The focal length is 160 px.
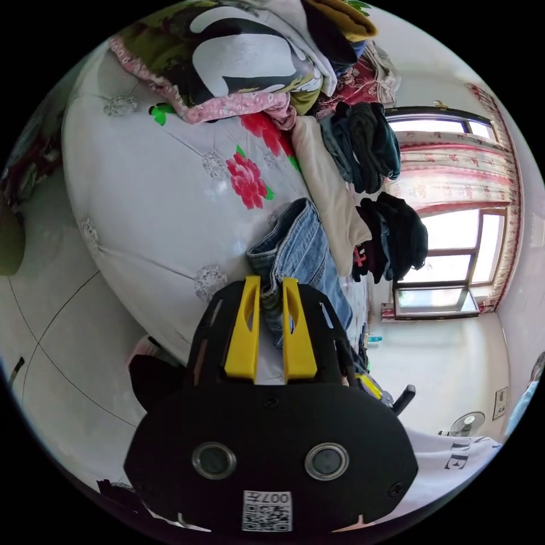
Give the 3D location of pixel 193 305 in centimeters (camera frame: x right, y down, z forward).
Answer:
(-6.9, 2.3, 12.3)

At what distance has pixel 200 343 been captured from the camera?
71 millimetres

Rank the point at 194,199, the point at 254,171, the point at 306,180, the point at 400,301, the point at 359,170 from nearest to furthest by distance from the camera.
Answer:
the point at 194,199 → the point at 254,171 → the point at 306,180 → the point at 359,170 → the point at 400,301

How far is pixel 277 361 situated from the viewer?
21.5 cm

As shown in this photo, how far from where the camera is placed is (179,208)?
0.111 m

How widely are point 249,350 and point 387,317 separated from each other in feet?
9.303

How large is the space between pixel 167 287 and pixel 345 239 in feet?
1.854

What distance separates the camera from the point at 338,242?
46.0 cm

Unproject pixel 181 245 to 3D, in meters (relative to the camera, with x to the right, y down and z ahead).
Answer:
(-0.076, -0.026, 0.115)

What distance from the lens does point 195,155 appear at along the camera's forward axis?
11.8 cm

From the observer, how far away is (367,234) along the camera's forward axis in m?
0.606

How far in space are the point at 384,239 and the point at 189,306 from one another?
756mm

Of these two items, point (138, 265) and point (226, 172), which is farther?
point (226, 172)

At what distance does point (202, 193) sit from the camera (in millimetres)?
129

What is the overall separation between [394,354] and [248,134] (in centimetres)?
280.6

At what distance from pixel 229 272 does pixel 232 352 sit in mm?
97

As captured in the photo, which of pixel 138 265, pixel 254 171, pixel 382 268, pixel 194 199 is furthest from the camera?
pixel 382 268

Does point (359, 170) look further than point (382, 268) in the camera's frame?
No

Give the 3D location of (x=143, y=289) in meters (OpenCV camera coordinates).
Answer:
(-0.099, 0.009, 0.097)

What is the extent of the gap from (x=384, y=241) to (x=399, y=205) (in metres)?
0.190

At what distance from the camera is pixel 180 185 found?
0.362ft

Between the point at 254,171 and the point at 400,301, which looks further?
the point at 400,301

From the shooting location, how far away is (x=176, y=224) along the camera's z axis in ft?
0.364
